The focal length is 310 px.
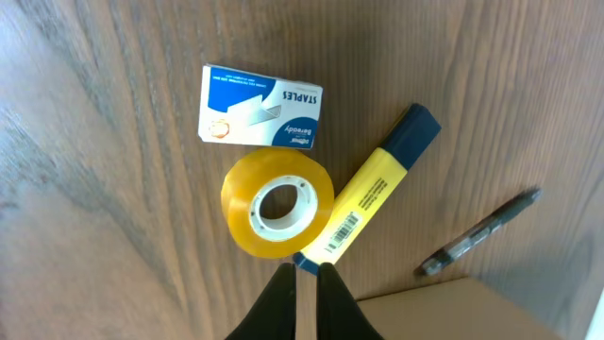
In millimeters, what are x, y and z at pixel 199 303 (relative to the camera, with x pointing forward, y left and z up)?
(169, 58, -74)

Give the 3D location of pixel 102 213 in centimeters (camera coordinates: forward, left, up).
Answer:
(13.3, 8.8, -1.9)

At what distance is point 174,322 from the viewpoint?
0.544ft

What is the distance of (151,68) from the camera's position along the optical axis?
4.83 inches

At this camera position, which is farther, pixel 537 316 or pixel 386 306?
pixel 537 316

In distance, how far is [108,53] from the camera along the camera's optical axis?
4.54 inches

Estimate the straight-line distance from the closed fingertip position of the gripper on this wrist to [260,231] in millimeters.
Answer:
56

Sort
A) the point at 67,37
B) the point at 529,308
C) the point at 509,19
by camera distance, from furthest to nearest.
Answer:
1. the point at 529,308
2. the point at 509,19
3. the point at 67,37

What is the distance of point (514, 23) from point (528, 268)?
0.845ft

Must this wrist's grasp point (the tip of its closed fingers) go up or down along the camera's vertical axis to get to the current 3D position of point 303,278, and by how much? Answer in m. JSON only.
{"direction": "down", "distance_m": 0.035}

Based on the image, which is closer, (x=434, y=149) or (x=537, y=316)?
(x=434, y=149)

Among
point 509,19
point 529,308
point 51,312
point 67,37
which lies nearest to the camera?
point 67,37

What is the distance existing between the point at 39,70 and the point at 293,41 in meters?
0.100

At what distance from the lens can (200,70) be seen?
0.130 m

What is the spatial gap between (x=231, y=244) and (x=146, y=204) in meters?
0.048

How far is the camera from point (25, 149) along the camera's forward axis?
0.114 metres

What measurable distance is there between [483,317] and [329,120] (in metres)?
0.188

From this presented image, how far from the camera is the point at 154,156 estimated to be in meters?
0.134

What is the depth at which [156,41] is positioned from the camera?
0.120 meters

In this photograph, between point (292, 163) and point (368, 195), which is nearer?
point (292, 163)

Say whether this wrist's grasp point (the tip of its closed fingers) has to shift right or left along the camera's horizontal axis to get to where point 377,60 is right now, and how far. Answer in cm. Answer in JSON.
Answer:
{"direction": "right", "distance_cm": 4.1}

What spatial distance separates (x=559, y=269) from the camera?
1.176 feet

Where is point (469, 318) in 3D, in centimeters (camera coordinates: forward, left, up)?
(21.9, -11.9, -10.7)

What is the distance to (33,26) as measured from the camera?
0.104 metres

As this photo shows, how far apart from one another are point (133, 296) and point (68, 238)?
43 mm

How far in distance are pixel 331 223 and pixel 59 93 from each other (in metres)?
0.135

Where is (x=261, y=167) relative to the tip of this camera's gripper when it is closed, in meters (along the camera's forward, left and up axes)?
(0.044, 0.018, 0.035)
